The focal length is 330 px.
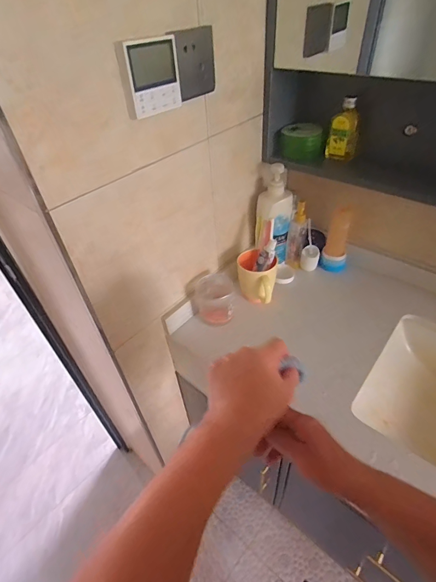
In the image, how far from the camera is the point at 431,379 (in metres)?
0.744

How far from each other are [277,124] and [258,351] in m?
0.549

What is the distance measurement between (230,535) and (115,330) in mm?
949

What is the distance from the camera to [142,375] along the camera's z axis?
763 mm

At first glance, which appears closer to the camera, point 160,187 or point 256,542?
point 160,187

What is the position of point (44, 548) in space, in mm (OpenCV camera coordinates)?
(-571, 849, 1087)

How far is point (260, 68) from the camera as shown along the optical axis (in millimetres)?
618

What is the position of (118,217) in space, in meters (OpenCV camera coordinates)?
(-0.156, -0.115, 0.516)

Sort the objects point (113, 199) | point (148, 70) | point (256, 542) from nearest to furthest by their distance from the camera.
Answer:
point (148, 70) → point (113, 199) → point (256, 542)

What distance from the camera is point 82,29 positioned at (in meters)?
0.374

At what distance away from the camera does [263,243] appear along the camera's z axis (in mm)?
741

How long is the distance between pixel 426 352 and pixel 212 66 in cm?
71.1

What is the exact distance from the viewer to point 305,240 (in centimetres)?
81.7

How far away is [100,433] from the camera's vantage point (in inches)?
54.11

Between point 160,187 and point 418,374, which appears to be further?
point 418,374

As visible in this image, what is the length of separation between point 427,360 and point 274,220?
46.4 centimetres

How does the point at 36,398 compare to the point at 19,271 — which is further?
the point at 36,398

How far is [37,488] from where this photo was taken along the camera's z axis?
1.224 m

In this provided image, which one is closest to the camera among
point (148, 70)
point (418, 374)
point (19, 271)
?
point (148, 70)

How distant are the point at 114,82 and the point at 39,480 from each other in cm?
139.0

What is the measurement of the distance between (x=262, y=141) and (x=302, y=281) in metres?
0.331

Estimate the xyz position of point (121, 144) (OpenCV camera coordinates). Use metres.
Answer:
(-0.136, -0.206, 0.464)

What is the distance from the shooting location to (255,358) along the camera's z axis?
32.7 centimetres
